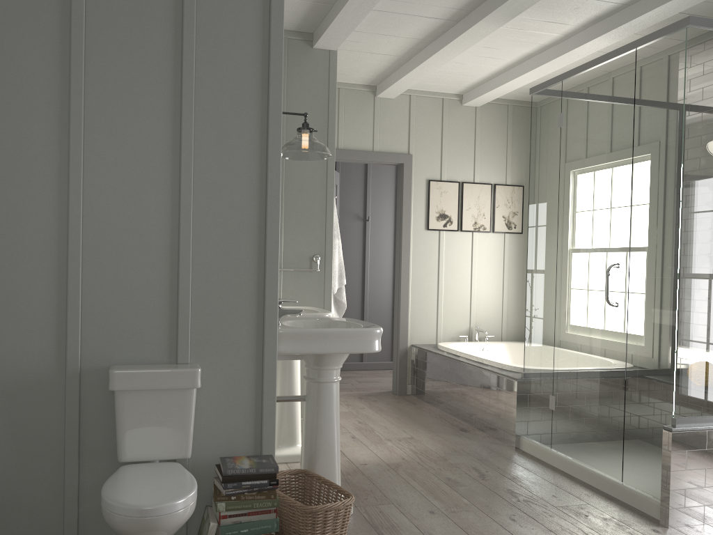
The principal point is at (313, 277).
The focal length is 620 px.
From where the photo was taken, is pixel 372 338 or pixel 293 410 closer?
pixel 372 338

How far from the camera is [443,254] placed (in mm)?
5699

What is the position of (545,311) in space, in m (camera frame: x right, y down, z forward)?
(1.44, 0.22, 3.83)

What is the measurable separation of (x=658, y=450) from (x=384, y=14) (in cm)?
295

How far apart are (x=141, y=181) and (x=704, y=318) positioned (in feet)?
8.61

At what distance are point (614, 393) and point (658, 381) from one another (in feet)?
1.02

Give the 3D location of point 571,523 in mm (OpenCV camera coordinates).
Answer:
(1199, 1146, 2865)

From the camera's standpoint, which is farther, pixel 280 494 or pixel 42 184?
pixel 280 494

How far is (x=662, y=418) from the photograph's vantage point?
294 cm

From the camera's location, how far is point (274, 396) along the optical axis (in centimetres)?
247

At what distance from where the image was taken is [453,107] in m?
5.70

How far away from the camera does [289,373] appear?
369 cm

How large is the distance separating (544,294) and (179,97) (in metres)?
2.58

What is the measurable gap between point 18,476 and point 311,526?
1.13m

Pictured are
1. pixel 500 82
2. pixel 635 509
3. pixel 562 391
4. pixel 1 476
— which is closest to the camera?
pixel 1 476

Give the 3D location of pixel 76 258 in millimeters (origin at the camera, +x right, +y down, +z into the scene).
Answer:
(-873, -68, 2271)

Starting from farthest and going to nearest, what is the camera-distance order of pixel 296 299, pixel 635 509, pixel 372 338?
pixel 296 299 > pixel 635 509 > pixel 372 338

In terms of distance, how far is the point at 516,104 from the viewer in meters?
5.85

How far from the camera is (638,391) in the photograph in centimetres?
309

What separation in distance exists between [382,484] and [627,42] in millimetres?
3456

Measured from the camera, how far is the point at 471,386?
4598mm

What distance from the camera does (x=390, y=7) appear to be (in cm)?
382

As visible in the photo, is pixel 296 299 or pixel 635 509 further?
pixel 296 299
